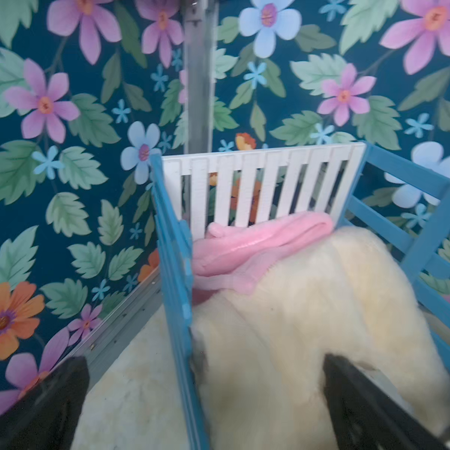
Q: What is the projected distance from the fingertips to the crib at (315,194) along the approach direction, in mm?
A: 287 mm
Q: How far do I shift left or right to line up with the crib at (315,194), in mm?
A: 155 mm right
